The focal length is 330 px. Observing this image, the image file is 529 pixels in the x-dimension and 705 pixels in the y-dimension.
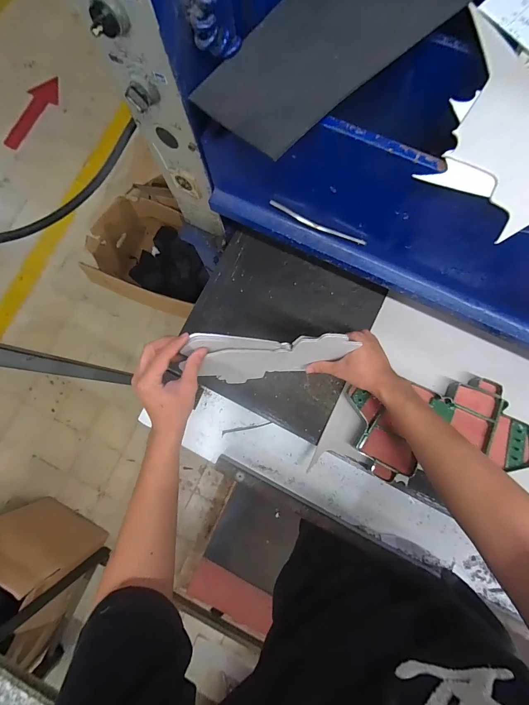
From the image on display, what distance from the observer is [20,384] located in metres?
1.750

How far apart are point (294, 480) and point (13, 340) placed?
1.792 m

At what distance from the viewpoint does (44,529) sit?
1300mm

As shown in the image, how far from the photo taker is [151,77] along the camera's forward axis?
362mm

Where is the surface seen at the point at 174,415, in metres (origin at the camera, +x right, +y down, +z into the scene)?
(-0.122, 0.085, 0.444)

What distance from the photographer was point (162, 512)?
42.3 centimetres

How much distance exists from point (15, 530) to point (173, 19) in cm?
163.1

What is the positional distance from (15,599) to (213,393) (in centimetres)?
113.2

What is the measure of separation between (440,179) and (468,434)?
0.423 metres

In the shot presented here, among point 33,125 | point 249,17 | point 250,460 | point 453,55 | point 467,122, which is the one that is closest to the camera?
point 467,122

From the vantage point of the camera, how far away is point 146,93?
374 mm

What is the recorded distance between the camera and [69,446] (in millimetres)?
1730

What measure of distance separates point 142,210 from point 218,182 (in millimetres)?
1276

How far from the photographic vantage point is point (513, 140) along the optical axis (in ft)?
0.942

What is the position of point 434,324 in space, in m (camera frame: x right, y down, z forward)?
(0.302, -0.049, 0.582)

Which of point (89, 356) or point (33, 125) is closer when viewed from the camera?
point (89, 356)

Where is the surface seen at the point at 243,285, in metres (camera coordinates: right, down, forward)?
(-0.041, -0.130, 0.638)

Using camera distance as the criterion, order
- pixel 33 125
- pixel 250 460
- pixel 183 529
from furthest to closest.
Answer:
1. pixel 33 125
2. pixel 183 529
3. pixel 250 460

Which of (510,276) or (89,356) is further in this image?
(89,356)

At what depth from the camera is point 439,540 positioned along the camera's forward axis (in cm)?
57.0

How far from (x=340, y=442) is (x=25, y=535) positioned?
53.81 inches

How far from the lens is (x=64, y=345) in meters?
1.708
